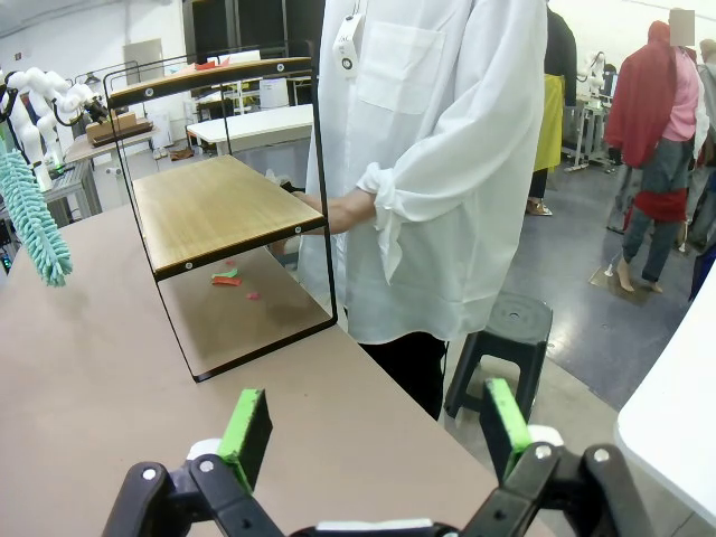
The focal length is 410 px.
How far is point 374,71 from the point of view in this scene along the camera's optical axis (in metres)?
0.533

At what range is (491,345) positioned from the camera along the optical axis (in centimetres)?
122.0

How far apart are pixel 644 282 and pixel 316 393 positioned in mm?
2372

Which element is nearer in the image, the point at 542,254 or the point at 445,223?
the point at 445,223

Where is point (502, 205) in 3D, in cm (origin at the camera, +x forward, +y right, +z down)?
(53.7, 20.3, -10.4)

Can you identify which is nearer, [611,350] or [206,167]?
[206,167]

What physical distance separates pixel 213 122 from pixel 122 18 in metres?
4.954

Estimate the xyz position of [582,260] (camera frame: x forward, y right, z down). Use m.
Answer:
(2.274, 1.410, -0.119)

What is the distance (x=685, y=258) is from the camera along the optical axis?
221.1cm

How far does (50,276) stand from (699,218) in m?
3.334

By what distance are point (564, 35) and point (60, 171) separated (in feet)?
11.156

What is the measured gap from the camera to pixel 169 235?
0.447 meters

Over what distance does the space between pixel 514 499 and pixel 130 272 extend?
79.2cm

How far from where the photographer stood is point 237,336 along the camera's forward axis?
0.545 meters

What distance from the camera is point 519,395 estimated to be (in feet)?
4.081

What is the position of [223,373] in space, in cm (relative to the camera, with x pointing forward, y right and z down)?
(48.2, -17.1, 11.9)

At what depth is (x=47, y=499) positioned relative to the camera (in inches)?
11.80

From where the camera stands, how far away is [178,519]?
86mm

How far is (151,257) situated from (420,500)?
37.0 centimetres

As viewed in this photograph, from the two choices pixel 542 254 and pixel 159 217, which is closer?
pixel 159 217

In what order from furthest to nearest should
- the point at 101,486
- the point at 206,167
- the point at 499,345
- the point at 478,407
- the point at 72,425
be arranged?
the point at 478,407 > the point at 499,345 > the point at 206,167 > the point at 72,425 > the point at 101,486

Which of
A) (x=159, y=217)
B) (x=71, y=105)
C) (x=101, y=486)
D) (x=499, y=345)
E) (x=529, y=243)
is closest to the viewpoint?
(x=101, y=486)

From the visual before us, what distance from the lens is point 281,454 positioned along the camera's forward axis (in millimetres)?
384
